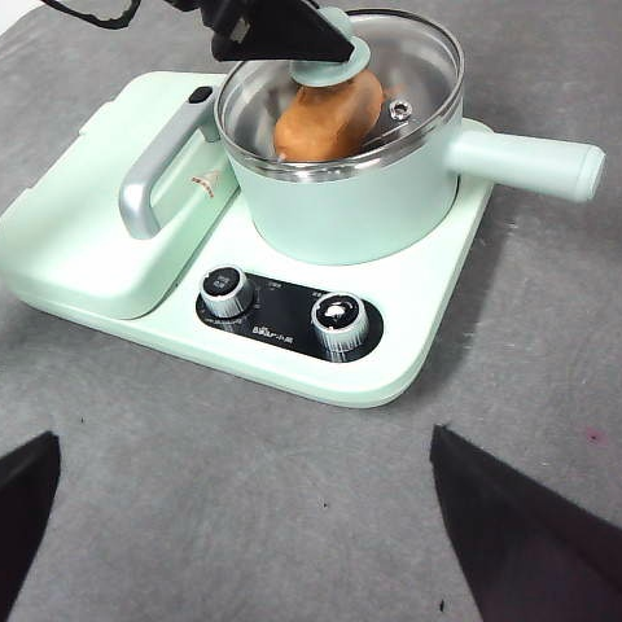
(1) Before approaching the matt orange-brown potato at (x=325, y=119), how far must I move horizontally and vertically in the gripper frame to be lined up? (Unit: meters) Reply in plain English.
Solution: The in-plane displacement from the gripper axis to the matt orange-brown potato at (x=325, y=119) amounts to 0.051 m to the right and 0.050 m up.
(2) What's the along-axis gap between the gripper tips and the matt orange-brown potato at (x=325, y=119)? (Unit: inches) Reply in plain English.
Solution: The matt orange-brown potato at (x=325, y=119) lies ahead of the gripper tips, along the gripper axis, by 11.3 in.
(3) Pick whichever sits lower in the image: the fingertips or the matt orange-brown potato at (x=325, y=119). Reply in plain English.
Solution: In the image, the fingertips appear lower than the matt orange-brown potato at (x=325, y=119).
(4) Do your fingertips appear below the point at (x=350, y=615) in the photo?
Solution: No.
